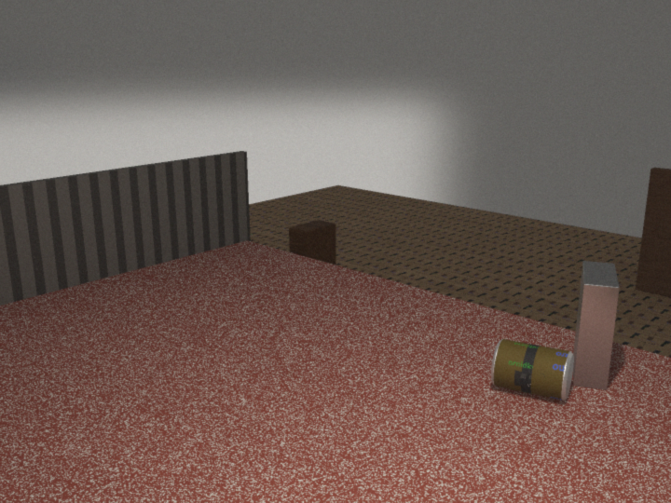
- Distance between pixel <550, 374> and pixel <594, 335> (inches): 4
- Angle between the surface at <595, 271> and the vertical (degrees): 90
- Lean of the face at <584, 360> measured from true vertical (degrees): 0
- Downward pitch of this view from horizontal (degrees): 17
